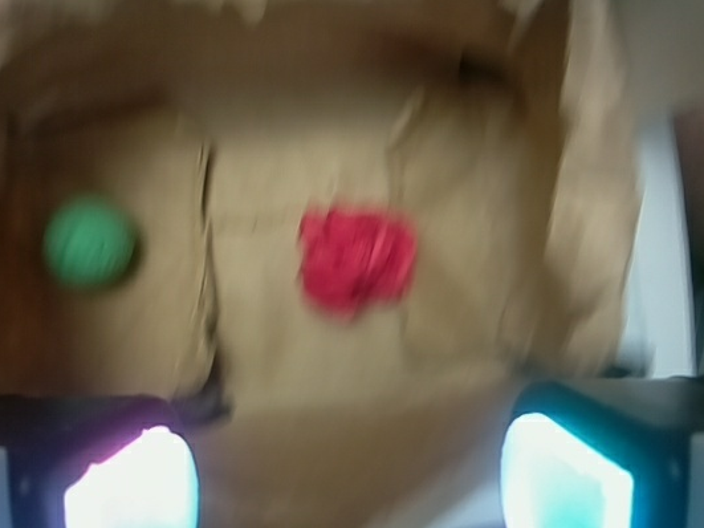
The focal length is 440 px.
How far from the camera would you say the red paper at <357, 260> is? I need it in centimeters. Roughly 20.6cm.
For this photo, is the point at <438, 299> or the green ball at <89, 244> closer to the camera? The green ball at <89, 244>.
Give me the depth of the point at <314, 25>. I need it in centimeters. Roughly 20.9cm.
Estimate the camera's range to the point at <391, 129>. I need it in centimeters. Roughly 24.1cm.
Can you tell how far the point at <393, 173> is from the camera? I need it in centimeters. Roughly 24.0cm.
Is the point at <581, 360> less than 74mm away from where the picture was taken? No.
